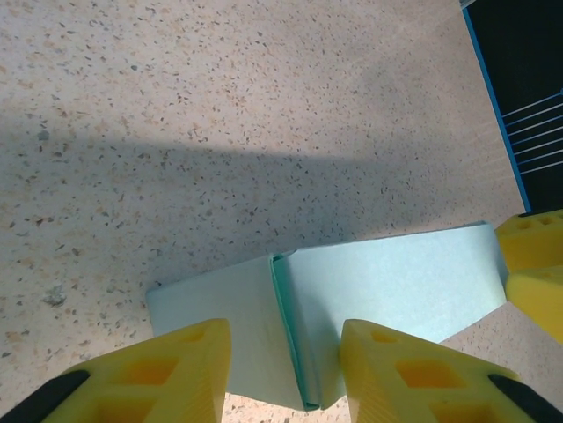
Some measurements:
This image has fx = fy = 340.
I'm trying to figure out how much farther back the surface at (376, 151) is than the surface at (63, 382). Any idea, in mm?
Something like 259 mm.

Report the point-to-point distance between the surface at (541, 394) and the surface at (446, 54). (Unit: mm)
Close to 471 mm.

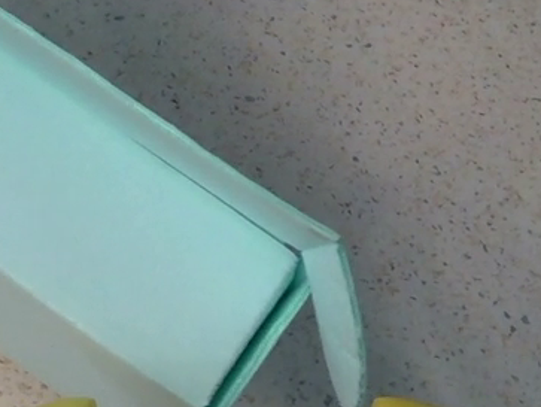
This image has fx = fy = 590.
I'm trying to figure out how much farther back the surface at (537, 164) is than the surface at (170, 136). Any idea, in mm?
Something like 216 mm.

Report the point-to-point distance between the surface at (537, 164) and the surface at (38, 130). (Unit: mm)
Close to 287 mm.

